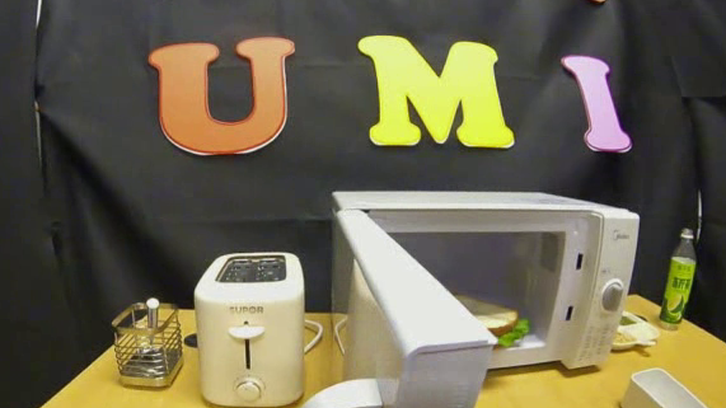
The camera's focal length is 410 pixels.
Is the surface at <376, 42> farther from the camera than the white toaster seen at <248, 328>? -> yes
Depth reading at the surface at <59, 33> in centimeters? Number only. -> 64.4
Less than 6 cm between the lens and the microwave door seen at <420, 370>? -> no
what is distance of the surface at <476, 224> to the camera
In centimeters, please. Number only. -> 44.3
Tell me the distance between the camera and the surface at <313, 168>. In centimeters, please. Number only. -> 81.1
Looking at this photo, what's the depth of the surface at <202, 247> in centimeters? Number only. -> 75.3
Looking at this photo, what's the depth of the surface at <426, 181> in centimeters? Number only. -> 86.7
